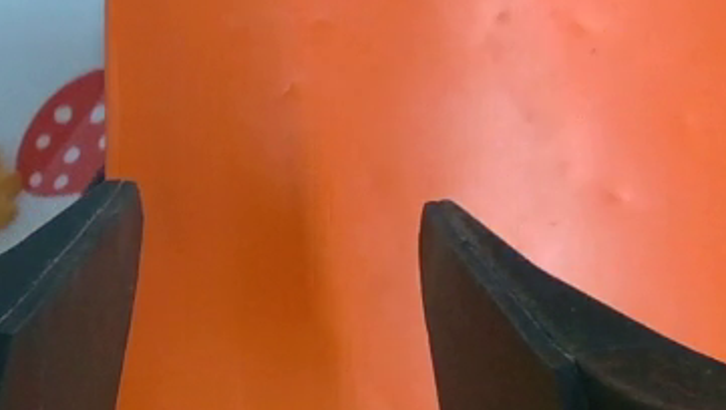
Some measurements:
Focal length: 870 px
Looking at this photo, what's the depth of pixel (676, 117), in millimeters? 250 millimeters
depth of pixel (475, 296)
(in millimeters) 106 millimeters
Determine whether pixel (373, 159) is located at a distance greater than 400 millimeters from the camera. No
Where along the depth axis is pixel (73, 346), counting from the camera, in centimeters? 10.2 centimeters
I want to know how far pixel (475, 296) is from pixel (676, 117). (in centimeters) 16.6 centimeters
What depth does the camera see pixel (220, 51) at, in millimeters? 238 millimeters
